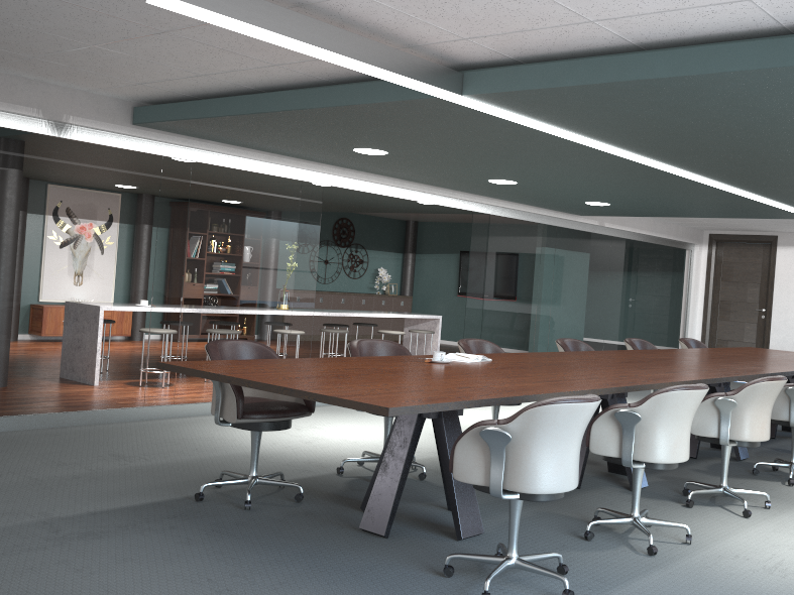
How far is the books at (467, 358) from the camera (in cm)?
505.1
